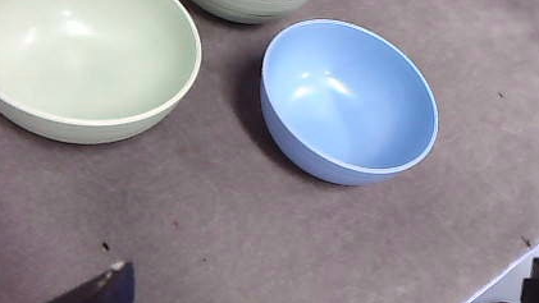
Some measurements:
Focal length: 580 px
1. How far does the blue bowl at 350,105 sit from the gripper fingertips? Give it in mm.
354 millimeters.
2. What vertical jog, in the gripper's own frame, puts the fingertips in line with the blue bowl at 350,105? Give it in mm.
Down: 51 millimeters.
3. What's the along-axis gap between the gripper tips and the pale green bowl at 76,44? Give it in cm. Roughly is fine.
29 centimeters.
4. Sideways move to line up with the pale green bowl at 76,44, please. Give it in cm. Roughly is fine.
Left: 18 centimeters.
